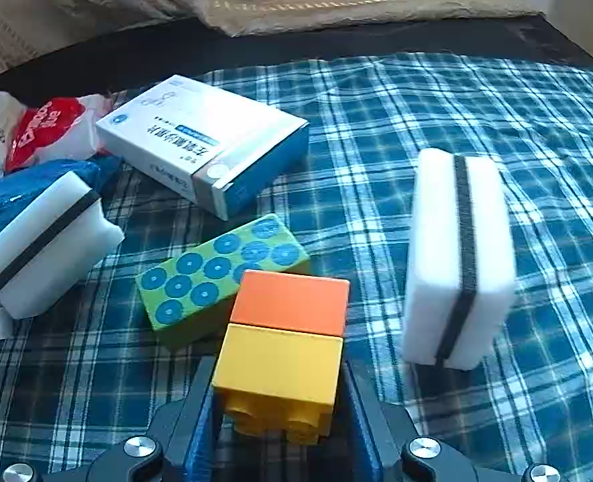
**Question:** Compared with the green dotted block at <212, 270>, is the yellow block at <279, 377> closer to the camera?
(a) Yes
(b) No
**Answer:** a

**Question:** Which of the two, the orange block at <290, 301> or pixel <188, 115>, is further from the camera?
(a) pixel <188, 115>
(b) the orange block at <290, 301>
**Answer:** a

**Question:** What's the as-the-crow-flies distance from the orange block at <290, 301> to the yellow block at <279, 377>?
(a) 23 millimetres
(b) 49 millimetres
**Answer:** a

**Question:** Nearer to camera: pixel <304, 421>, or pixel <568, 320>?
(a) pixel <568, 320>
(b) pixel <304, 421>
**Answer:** b

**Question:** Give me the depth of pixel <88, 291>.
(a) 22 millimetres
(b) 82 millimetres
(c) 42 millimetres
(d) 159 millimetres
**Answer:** d

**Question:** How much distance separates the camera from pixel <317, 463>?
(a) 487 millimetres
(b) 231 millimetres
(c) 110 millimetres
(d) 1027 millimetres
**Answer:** c

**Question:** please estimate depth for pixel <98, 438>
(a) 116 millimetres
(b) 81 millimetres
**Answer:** a

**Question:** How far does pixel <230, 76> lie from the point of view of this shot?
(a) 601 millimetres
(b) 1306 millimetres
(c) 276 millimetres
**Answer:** c

